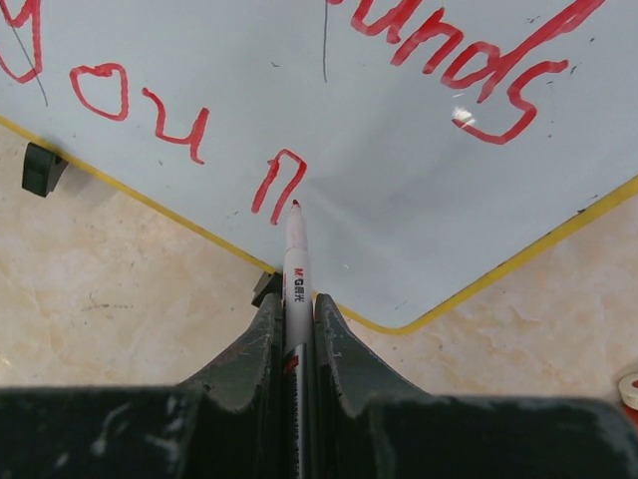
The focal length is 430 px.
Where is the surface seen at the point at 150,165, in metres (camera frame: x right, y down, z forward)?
(-0.086, -0.038, 0.218)

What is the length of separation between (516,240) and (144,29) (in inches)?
6.72

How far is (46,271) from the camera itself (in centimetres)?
26.5

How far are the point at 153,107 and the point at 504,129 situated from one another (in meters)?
0.145

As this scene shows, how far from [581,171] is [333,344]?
0.112m

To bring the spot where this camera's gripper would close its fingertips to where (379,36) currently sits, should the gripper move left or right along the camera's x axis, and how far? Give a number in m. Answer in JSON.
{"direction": "right", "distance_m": 0.025}

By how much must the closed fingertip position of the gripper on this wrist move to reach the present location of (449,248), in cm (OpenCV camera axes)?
(6.4, -1.7, 4.6)

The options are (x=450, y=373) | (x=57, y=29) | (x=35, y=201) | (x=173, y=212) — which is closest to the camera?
(x=57, y=29)

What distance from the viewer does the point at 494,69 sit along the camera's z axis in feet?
0.439

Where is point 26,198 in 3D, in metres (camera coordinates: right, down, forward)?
(-0.179, -0.025, 0.260)

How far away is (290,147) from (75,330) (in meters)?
0.194

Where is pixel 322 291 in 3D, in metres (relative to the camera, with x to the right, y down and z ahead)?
(0.002, 0.030, 0.251)

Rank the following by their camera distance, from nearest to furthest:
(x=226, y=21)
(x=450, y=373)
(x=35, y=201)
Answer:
(x=226, y=21) → (x=35, y=201) → (x=450, y=373)

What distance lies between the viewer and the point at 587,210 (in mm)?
159

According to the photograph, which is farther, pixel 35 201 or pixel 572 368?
pixel 572 368

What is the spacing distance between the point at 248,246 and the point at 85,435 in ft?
0.697

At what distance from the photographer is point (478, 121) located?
0.485ft

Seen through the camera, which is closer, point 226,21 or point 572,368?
point 226,21

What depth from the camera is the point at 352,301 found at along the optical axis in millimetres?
248

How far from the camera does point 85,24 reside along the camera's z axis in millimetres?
170

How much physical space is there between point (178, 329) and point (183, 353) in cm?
1.6

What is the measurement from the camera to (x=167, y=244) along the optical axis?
0.889ft

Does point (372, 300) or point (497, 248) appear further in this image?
point (372, 300)

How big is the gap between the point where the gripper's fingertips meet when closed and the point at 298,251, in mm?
18

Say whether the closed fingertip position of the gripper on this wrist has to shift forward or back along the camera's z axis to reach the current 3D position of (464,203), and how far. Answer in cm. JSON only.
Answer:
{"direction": "forward", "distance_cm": 2.5}

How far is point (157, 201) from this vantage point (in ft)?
0.779

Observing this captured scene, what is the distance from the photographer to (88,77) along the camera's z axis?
19.0 centimetres
